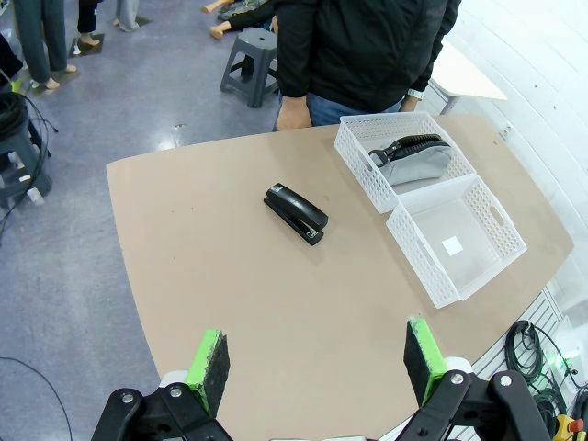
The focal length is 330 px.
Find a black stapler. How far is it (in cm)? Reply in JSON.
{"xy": [296, 214], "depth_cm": 53.9}
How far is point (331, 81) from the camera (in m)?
0.71
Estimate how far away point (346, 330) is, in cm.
50.1
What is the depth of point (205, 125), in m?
1.88
